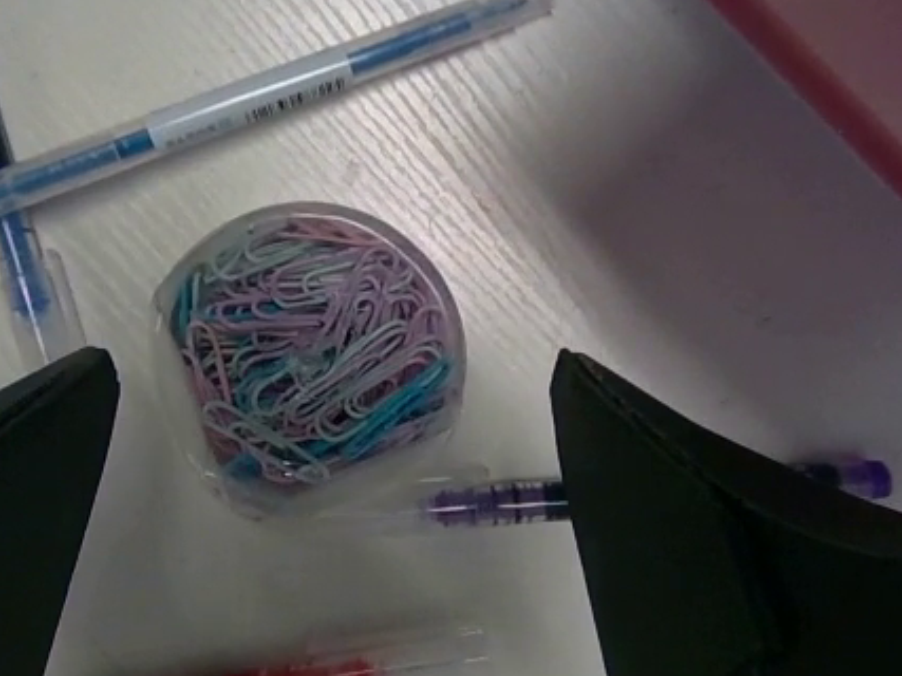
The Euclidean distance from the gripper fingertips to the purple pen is 7.4 centimetres.
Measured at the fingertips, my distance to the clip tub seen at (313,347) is 0.6 centimetres.
